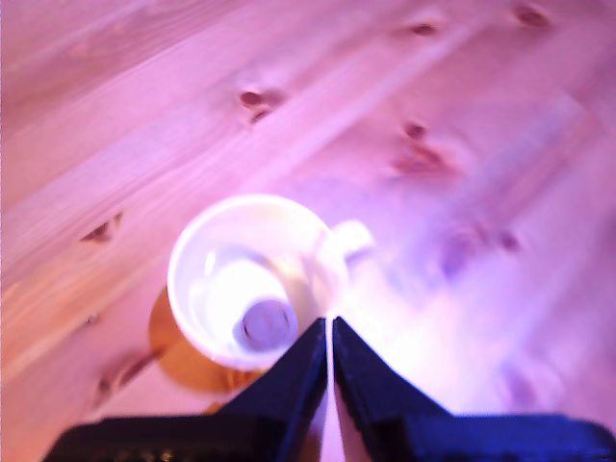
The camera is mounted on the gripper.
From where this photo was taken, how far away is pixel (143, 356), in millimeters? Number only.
262
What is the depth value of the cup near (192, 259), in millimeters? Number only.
222
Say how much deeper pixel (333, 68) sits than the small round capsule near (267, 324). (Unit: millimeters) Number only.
121
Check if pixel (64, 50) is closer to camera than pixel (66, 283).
No
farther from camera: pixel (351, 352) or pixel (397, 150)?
pixel (397, 150)
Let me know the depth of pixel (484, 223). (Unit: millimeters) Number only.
318
